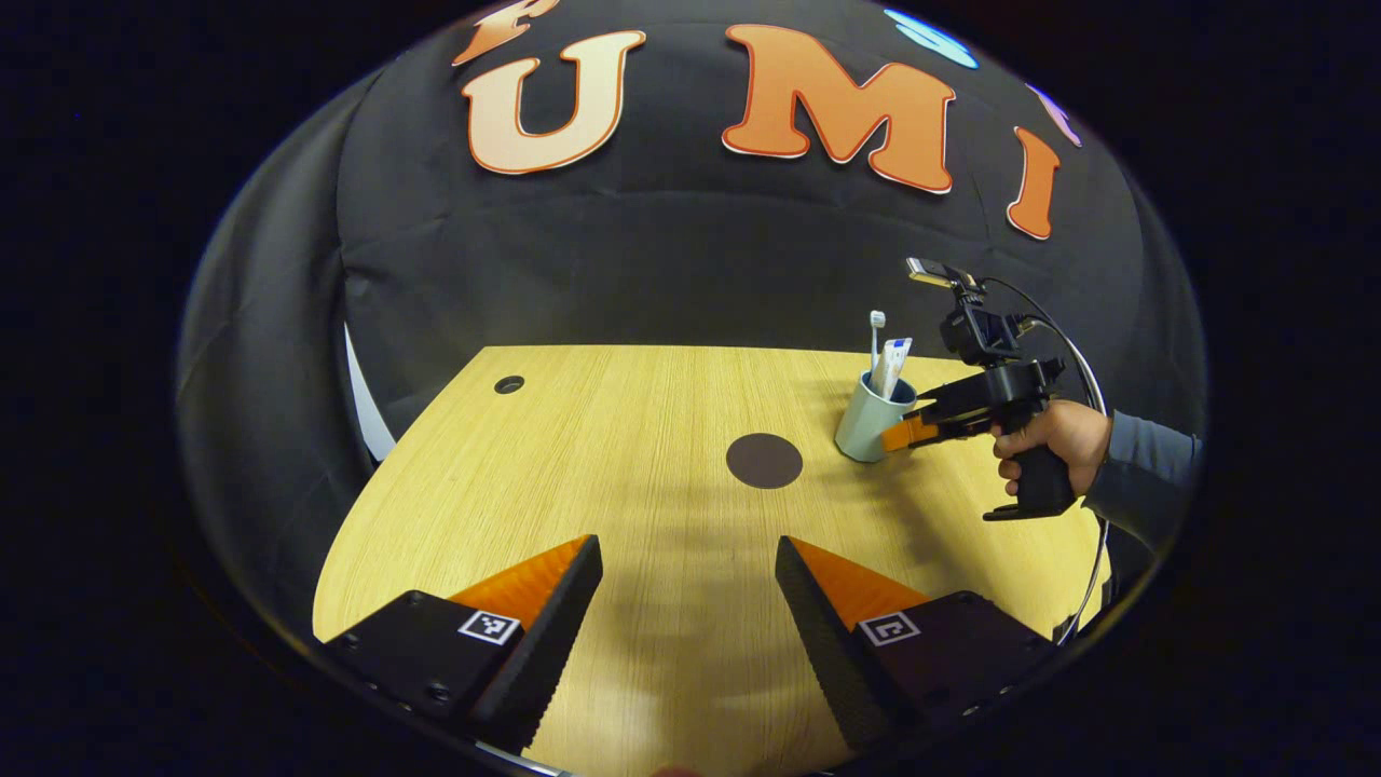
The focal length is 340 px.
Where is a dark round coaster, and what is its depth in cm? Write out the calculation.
Location: (764, 457)
Endpoints: (727, 460), (802, 460)
Size in pixels = 802 - 727 = 75 px
Real size ≈ 9.4 cm
Depth = focal length × real size / size in pixels = 340 × 9.4 / 75 = 42.6 cm
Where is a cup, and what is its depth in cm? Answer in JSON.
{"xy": [875, 413], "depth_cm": 35.6}
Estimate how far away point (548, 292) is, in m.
0.56
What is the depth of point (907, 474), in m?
0.38
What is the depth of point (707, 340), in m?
0.64
